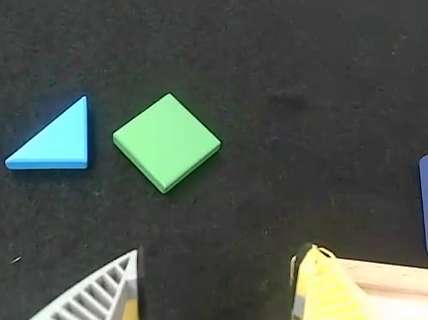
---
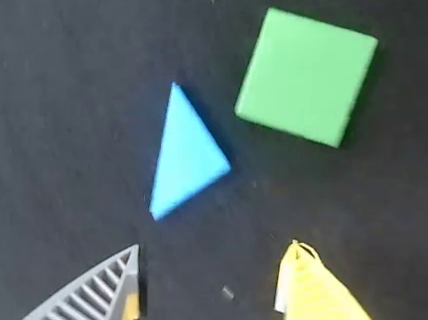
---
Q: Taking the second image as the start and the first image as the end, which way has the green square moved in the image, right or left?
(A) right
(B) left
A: B
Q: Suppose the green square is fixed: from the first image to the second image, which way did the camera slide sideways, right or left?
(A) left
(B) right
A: A
